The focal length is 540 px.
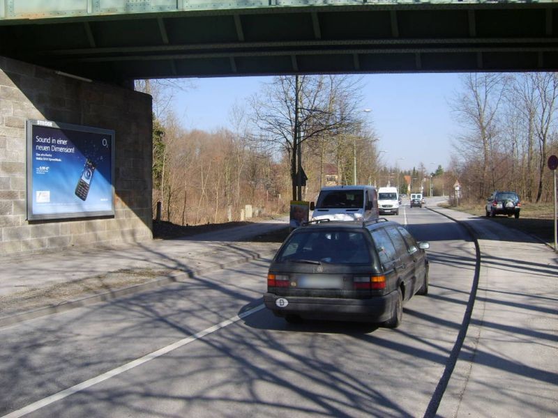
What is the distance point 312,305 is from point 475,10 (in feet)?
33.0

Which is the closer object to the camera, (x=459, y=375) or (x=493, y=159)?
(x=459, y=375)

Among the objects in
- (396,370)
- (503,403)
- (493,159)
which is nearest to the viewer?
(503,403)

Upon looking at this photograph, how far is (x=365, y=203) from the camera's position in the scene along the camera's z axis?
56.2 ft

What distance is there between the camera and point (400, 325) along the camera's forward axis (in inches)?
289

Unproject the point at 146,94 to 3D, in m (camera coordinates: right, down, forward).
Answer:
(-4.51, -3.90, 18.34)

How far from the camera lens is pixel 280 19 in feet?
46.9

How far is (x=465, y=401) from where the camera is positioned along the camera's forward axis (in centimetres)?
452

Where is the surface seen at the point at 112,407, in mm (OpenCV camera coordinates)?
(-1425, 1699, 4625)

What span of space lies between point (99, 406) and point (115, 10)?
1012 cm

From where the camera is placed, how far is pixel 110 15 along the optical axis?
40.6 feet

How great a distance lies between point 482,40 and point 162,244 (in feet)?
37.1

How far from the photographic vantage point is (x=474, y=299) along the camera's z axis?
29.0ft

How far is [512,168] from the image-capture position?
53.7 m

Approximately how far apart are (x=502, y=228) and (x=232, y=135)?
23.7 m

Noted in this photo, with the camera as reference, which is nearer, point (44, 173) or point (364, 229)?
point (364, 229)

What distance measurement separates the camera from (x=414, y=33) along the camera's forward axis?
14305 millimetres

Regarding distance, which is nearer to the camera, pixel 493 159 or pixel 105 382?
pixel 105 382

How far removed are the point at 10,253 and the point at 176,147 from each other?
25.1 metres

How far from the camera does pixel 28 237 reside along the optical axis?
44.8 ft

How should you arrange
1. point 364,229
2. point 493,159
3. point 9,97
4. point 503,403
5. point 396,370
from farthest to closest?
point 493,159 → point 9,97 → point 364,229 → point 396,370 → point 503,403

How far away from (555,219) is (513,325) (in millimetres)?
9731

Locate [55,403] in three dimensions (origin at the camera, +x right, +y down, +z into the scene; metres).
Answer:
(-1.97, 1.71, 4.75)
